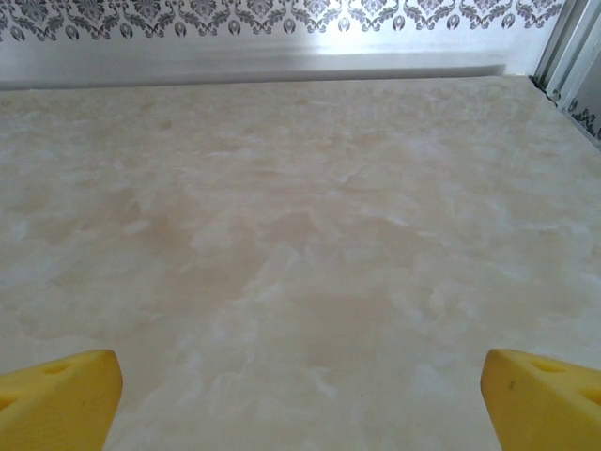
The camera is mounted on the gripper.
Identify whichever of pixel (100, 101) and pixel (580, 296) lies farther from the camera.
pixel (100, 101)

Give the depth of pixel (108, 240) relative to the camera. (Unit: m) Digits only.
0.243

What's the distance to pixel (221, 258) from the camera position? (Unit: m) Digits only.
0.230

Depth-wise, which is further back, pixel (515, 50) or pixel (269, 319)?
pixel (515, 50)

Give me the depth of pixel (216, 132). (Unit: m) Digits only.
0.332

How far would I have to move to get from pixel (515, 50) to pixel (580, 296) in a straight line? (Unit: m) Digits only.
0.339

